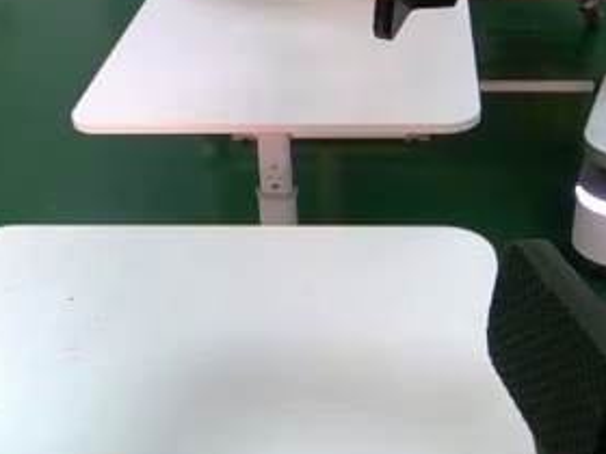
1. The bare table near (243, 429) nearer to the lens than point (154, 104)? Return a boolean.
True
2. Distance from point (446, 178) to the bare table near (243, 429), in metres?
1.192 m
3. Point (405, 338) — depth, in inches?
34.6 in
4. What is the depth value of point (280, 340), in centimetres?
86.1 cm
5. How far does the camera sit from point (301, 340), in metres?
0.864 m
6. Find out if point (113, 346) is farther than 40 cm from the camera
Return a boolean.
True
